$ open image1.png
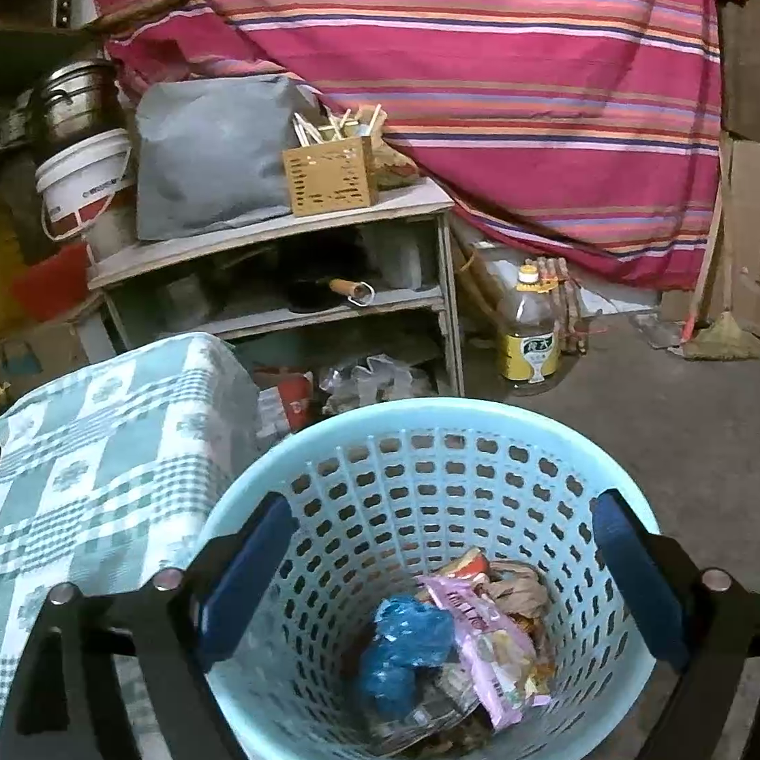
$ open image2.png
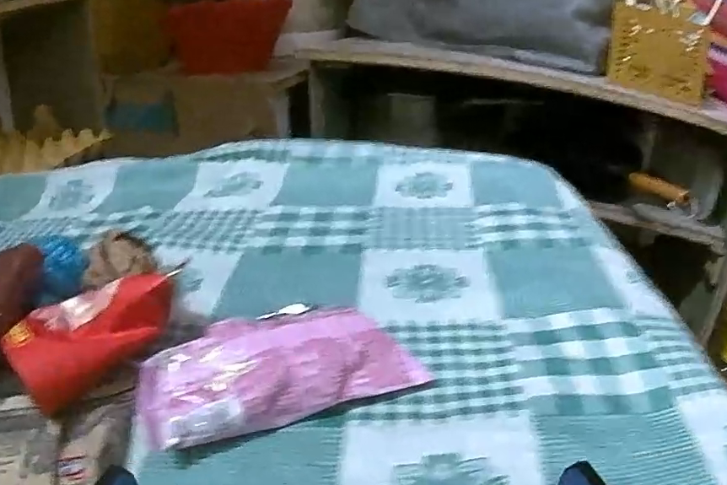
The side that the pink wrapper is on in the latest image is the left.
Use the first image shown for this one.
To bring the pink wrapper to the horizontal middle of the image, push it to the left.
